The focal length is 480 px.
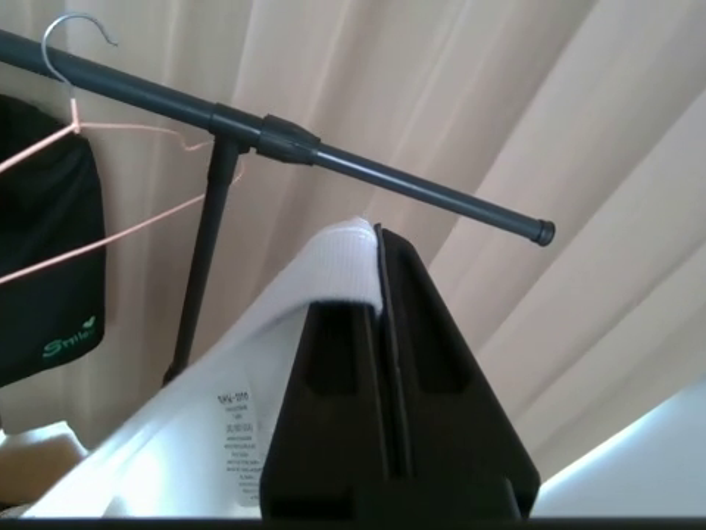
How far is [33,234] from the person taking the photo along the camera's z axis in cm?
58.3

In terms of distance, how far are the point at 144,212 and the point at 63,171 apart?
8.77 inches

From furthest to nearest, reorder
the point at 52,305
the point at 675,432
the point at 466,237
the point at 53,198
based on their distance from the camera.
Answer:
the point at 675,432
the point at 466,237
the point at 52,305
the point at 53,198

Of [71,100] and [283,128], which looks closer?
[283,128]

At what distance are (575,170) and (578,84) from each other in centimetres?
12.9

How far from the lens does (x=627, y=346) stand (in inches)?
37.63

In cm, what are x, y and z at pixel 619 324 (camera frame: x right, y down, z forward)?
(50.0, 11.2, 91.6)

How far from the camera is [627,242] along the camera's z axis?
792 mm

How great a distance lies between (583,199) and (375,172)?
46.3 centimetres

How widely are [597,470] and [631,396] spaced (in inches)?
9.28

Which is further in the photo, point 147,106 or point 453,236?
point 453,236

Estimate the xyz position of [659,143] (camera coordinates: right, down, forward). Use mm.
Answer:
(426, -169, 680)

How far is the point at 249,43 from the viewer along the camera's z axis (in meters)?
0.599

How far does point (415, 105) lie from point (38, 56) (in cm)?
44.6

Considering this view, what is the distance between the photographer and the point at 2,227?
545 millimetres

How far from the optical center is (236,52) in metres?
0.610

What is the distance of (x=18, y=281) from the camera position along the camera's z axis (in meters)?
0.609

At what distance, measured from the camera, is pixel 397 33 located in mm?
608

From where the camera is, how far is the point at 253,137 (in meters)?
0.394

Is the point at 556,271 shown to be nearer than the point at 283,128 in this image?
No

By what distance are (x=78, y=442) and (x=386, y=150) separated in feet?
3.946

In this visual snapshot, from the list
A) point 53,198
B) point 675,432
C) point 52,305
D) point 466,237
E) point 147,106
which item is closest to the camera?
point 147,106

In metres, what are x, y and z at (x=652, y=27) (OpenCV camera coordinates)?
(0.358, -0.285, 0.585)
